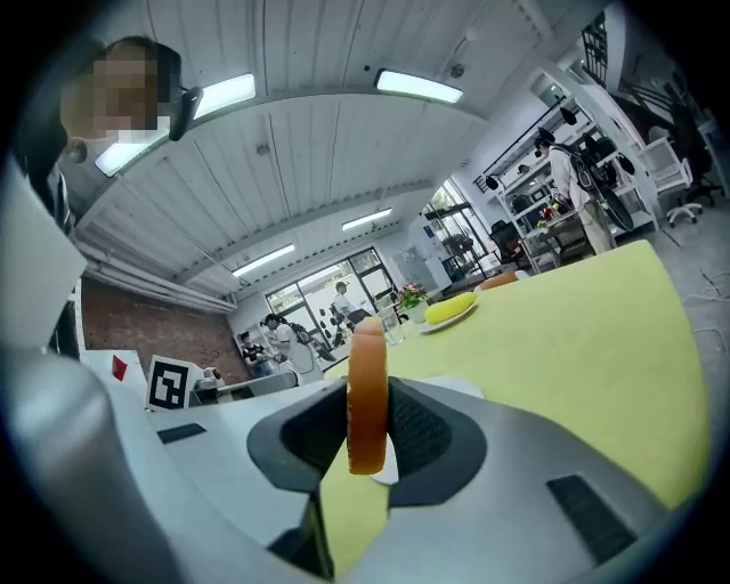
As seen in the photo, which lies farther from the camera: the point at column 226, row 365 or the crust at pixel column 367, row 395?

The point at column 226, row 365.

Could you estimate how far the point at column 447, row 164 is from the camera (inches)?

118.6 inches.

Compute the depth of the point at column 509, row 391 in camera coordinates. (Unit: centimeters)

13.6 centimeters.

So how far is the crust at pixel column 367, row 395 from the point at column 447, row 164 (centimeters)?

445.2 centimeters.

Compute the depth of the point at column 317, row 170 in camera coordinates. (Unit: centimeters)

201.7 centimeters.

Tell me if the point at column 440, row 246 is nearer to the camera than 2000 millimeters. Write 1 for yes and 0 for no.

0

